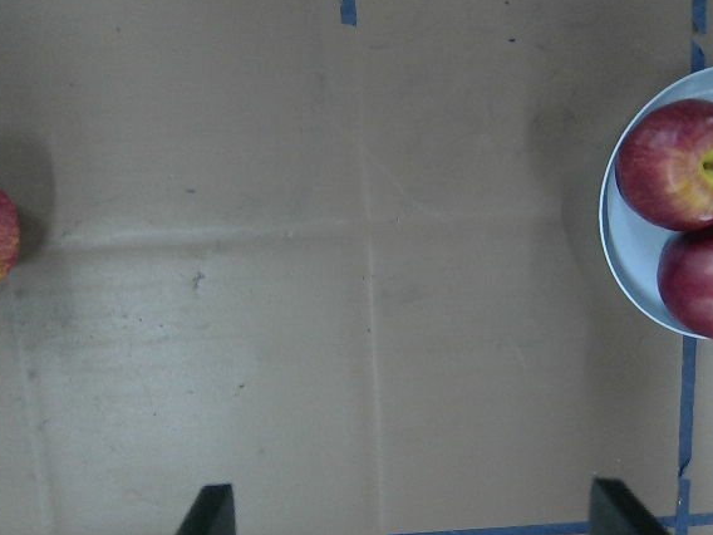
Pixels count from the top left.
Q: The apple at (691, 162) sits on which side of the fingers, left or right?
A: That's right.
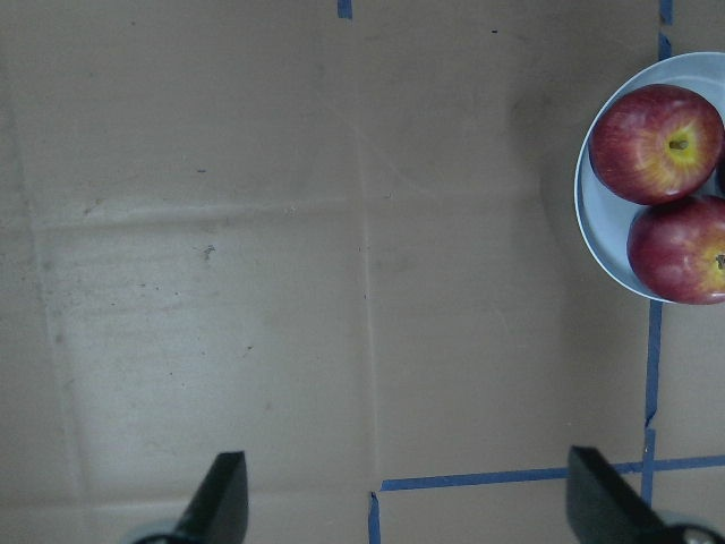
Q: The apple at (655, 144) sits on which side of the fingers, left or right?
A: That's right.
